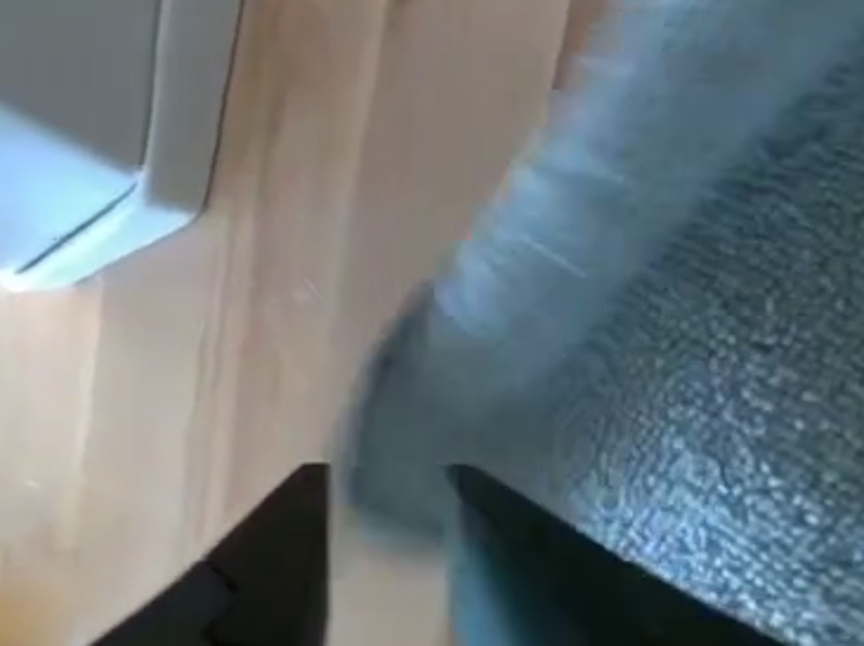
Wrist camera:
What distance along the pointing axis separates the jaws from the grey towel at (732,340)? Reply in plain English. 1.1 inches or so.
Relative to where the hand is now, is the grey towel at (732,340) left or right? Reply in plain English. Right for the grey towel at (732,340).
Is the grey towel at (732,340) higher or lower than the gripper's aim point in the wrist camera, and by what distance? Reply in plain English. It's 0.6 inches up.
